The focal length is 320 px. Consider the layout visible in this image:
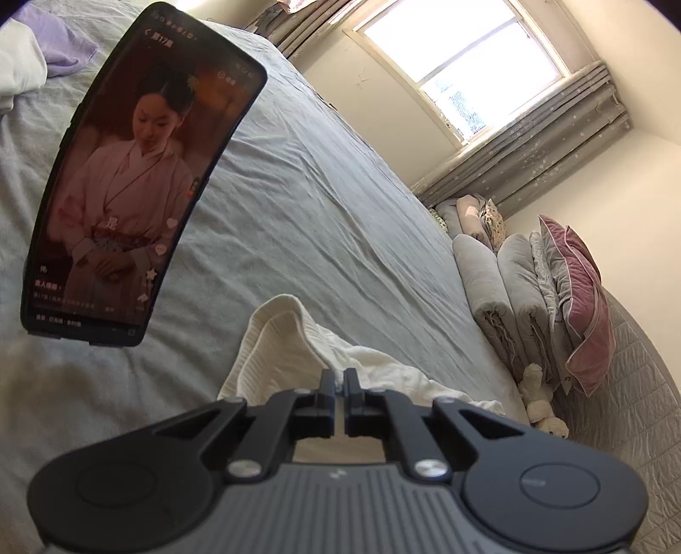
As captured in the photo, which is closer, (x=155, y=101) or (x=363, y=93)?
(x=155, y=101)

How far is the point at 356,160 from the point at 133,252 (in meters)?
0.946

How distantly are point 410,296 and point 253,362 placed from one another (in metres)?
0.435

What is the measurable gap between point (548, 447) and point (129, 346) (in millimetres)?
189

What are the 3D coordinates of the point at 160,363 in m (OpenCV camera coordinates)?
(-0.108, 0.038, 0.170)

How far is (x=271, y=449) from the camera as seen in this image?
0.066m

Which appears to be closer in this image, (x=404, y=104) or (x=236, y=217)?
(x=236, y=217)

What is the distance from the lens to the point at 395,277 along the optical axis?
57.8 cm

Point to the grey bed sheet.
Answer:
[297,205]

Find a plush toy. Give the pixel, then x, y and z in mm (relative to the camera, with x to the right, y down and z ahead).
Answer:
[541,409], at (673, 361, 857)

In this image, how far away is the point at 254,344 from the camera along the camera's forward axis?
0.227 m

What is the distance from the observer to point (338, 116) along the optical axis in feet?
4.216

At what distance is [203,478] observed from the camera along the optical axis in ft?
0.174

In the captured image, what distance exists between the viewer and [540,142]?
77.70 inches

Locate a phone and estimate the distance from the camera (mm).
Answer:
(135, 179), 110 mm

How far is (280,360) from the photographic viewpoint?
226 mm

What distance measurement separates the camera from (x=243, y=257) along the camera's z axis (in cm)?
28.9

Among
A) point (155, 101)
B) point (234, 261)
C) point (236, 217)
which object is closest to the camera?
point (155, 101)

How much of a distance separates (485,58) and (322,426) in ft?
9.579

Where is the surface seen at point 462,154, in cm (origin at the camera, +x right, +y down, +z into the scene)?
(95.1, -111.7, 212.3)
